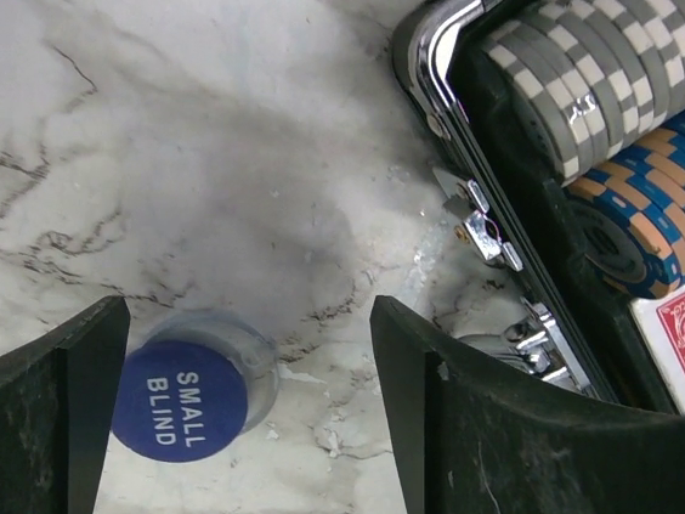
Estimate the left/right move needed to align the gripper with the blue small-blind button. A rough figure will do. Left 2 centimetres
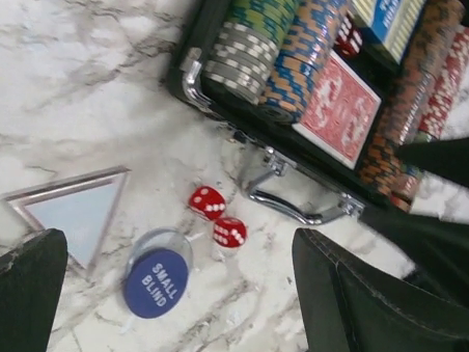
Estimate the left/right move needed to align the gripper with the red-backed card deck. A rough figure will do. Right 11 centimetres
